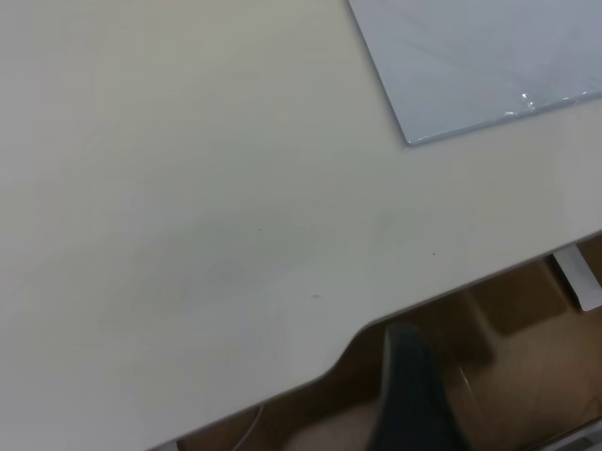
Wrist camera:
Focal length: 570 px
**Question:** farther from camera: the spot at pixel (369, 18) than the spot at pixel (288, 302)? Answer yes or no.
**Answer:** Yes.

